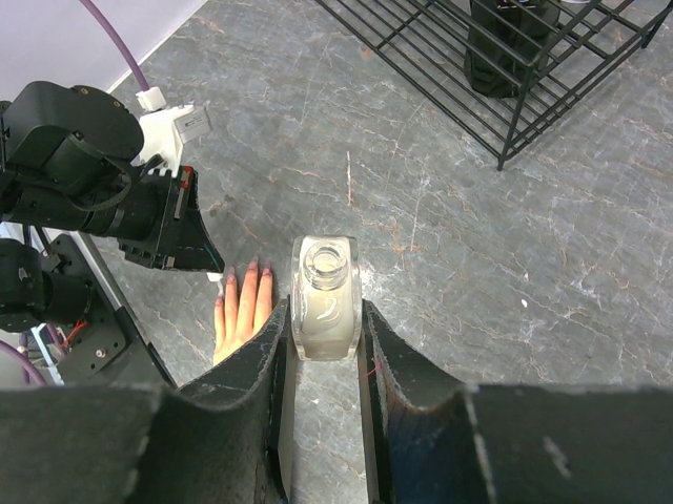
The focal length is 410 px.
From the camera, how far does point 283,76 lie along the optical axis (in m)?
0.541

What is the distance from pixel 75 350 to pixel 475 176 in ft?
1.736

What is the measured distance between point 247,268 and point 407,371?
41.8 cm

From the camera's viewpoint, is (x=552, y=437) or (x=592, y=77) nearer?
(x=552, y=437)

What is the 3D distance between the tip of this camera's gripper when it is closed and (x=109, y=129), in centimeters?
22.6

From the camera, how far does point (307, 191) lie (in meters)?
0.493

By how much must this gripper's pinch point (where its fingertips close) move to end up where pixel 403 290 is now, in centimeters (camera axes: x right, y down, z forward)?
(7.5, 1.9, 28.8)

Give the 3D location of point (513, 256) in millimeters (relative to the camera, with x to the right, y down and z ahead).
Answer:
(182, 4, 416)

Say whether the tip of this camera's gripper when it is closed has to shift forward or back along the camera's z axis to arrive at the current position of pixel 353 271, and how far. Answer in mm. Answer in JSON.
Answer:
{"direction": "back", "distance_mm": 22}

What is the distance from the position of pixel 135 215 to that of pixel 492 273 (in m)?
0.343

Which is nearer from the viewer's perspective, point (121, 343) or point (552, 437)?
point (552, 437)

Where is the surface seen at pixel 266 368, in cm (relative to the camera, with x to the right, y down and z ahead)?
(-1.5, 2.6, 9.1)

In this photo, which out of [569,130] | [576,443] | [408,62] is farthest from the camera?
[408,62]

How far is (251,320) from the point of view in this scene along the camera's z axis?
1.458 feet

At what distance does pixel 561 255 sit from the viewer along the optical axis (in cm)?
40.5

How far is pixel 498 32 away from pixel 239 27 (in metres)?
0.375

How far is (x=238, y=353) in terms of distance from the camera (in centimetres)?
10.1

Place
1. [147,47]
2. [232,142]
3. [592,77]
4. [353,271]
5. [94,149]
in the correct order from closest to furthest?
[353,271]
[94,149]
[592,77]
[232,142]
[147,47]

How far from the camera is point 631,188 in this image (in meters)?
0.402

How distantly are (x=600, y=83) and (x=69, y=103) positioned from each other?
1.612 feet

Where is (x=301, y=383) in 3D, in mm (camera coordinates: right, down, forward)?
(-36, 141, 443)

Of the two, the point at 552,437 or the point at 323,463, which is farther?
the point at 323,463

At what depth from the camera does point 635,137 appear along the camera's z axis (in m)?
0.411

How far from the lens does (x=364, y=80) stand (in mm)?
507

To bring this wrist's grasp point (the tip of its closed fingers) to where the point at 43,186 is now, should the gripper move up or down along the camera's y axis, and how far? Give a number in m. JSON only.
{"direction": "up", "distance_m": 0.068}

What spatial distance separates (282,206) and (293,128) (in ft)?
0.339

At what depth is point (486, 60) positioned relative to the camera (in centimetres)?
32.8
